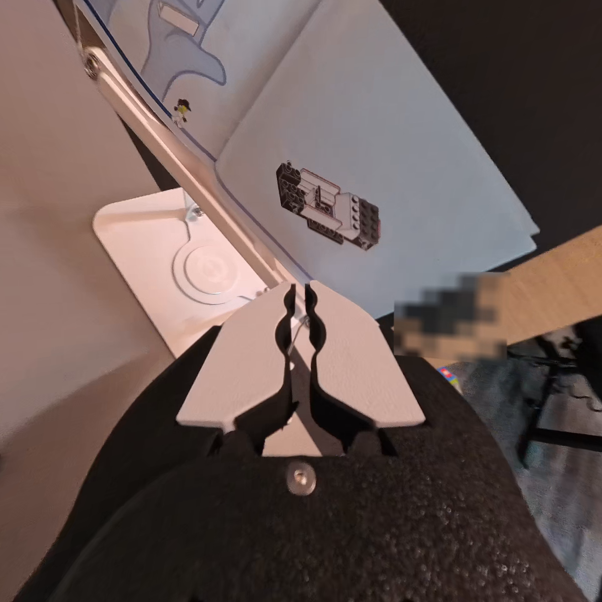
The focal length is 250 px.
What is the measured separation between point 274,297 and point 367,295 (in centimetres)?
5.7

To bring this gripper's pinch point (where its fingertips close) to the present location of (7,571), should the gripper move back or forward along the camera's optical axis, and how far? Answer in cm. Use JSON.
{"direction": "forward", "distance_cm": 4.2}

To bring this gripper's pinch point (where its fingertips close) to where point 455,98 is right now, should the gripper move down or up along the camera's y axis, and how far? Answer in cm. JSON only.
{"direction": "up", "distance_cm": 7.3}

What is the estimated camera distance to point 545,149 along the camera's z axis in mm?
98

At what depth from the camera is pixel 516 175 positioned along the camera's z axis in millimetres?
105

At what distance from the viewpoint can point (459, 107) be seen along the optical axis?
0.102m

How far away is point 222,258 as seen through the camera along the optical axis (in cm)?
31.4

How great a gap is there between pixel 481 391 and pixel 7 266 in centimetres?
209.4

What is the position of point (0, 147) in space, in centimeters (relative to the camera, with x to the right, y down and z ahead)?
(-29.7, -15.2, 25.0)

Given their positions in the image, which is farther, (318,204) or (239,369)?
(318,204)

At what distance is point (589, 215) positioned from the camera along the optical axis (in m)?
0.102

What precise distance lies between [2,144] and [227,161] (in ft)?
0.951

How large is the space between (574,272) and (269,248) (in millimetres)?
148

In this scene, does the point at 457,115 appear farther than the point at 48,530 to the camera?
No

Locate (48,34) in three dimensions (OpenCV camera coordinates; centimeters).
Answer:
(-29.8, -31.5, 29.8)

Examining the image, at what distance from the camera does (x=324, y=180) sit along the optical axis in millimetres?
124

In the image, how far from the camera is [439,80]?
101 millimetres

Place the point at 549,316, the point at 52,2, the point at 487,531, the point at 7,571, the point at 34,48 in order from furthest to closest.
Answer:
1. the point at 52,2
2. the point at 34,48
3. the point at 7,571
4. the point at 549,316
5. the point at 487,531

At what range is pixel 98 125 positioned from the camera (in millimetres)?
299

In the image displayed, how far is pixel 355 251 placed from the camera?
0.134 m

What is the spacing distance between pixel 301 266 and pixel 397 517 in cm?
12.2

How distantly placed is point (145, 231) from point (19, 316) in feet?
0.442

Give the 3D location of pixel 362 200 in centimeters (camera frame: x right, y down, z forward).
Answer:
(3.0, -4.8, 12.2)

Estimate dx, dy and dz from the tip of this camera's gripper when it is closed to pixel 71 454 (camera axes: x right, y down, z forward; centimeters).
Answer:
(-19.7, 14.0, 7.3)

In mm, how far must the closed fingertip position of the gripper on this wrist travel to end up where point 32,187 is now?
309

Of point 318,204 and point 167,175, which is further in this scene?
point 167,175

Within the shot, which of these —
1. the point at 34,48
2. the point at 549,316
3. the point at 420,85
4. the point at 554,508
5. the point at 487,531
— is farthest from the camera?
the point at 554,508
